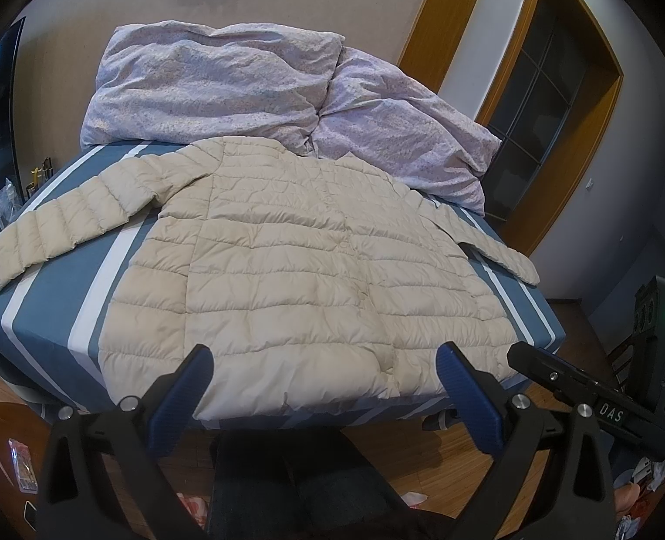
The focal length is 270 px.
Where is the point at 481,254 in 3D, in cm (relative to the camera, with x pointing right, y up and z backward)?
(35.0, 3.7, -56.4)

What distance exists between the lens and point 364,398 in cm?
21.0

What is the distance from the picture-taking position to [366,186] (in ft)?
1.86

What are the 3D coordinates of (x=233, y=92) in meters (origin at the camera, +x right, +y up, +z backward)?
(-0.227, 0.413, -0.493)

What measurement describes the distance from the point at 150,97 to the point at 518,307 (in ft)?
3.13

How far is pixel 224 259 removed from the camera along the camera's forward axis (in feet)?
0.90

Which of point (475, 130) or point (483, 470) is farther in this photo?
point (483, 470)

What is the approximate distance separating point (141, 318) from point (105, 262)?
0.396ft

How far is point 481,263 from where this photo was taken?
531 mm

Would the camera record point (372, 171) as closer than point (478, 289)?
No

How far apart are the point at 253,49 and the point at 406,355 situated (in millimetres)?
691

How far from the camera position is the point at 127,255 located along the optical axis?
256 millimetres

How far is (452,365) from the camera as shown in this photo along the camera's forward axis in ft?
0.29

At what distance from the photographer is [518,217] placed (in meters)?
1.58

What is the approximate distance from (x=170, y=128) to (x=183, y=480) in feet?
3.35

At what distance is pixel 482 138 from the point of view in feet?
2.28

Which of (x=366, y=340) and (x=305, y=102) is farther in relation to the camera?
(x=305, y=102)
